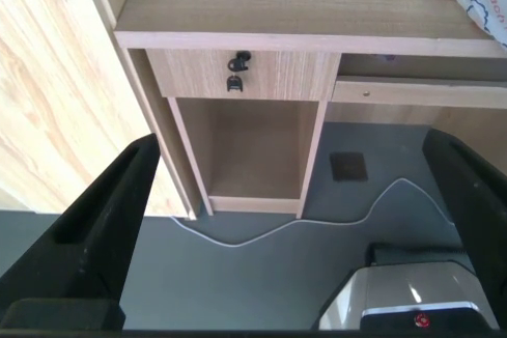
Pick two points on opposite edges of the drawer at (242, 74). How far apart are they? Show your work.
Actual span ≈ 29.0 cm
Edge pixels: (154, 72), (335, 77)
Span in the image = √((335 − 154)² + (77 − 72)²) = 181 px
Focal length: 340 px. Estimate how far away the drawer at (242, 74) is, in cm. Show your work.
Distance from the camera = focal length × actual span / span in the image = 340 × 29.0 / 181 = 54.5 cm
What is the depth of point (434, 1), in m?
0.503
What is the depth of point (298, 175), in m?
1.023
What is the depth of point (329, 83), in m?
0.551
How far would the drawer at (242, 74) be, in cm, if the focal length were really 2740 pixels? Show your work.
Distance from the camera = focal length × actual span / span in the image = 2740 × 29.0 / 181 = 439.0 cm
